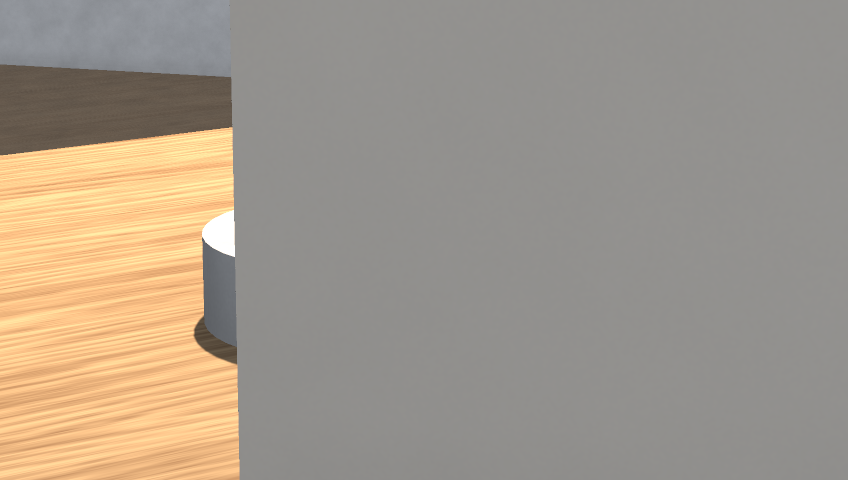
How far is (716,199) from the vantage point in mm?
220

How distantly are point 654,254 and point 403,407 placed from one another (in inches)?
1.52

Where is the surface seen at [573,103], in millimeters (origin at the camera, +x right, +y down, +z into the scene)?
(18, -16, 221)

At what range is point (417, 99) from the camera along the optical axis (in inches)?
8.91

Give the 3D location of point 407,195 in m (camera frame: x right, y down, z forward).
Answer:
(-0.002, -0.005, 0.230)

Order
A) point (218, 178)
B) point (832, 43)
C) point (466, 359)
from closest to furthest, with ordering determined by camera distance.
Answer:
point (832, 43), point (466, 359), point (218, 178)

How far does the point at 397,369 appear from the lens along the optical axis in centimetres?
23.7

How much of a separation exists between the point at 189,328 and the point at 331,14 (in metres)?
0.174

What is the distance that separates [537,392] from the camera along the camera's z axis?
233mm

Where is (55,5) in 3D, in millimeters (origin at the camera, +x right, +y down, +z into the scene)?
(-797, -507, 4069)

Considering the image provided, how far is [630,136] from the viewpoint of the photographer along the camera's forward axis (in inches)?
8.69

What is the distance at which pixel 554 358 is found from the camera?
0.758ft

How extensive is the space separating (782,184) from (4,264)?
0.833ft

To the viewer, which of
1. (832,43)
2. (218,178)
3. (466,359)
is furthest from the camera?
(218,178)

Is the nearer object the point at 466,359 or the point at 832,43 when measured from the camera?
the point at 832,43

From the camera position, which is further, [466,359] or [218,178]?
[218,178]

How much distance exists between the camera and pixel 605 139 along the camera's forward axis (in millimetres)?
222

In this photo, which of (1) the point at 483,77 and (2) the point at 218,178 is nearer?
(1) the point at 483,77

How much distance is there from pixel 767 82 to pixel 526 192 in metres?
0.032

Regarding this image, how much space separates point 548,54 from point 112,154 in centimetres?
32.6

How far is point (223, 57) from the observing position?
4.019 m

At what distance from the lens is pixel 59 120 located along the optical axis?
142.67 inches

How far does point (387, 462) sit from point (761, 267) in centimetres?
5.5
